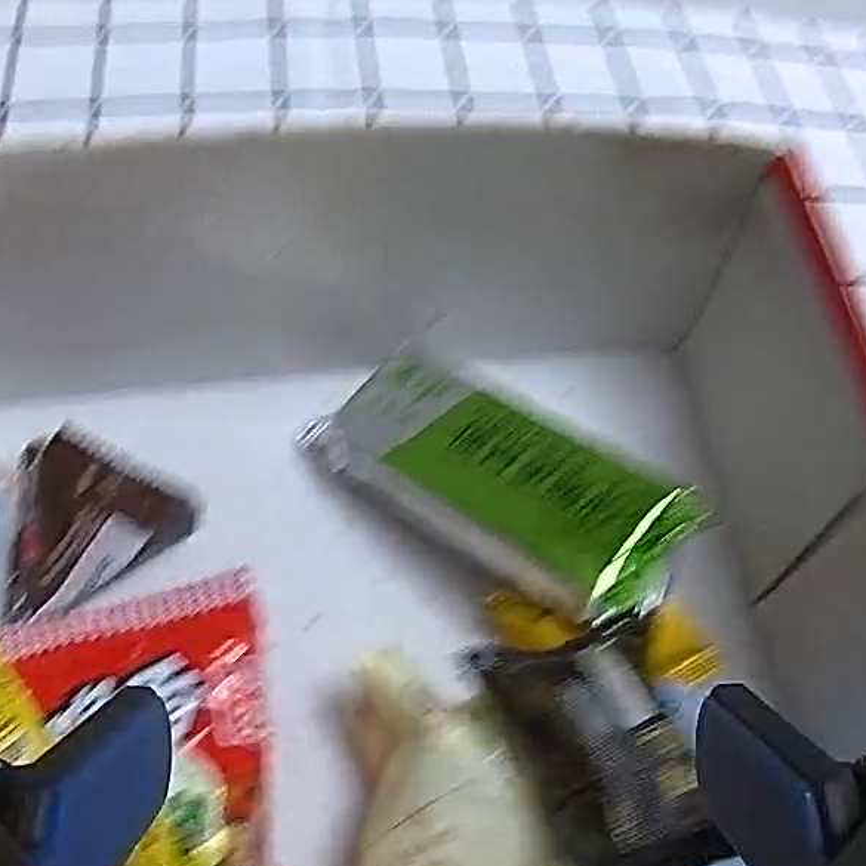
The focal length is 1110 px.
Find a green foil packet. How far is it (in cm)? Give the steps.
Position in the image: (558, 514)
Edges: (339, 411), (667, 570)
Size in the image = √((667 − 339)² + (570 − 411)²) = 365 px
True size ≈ 11.2 cm
Distance = focal length × true size ÷ size in the image = 1110 × 11.2 ÷ 365 = 34.1 cm
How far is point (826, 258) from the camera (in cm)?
29.4
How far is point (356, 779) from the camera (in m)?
0.31
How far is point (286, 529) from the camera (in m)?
0.34
